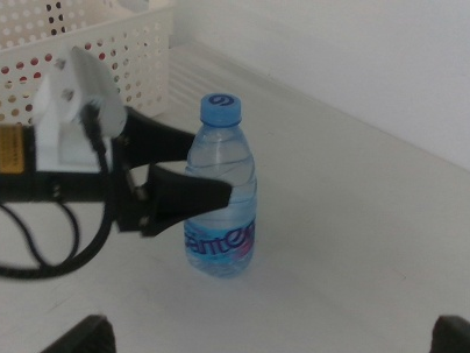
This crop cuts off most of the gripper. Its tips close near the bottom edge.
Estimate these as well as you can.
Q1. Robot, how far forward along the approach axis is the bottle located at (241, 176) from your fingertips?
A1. 0.297 m

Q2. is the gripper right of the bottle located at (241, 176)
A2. yes

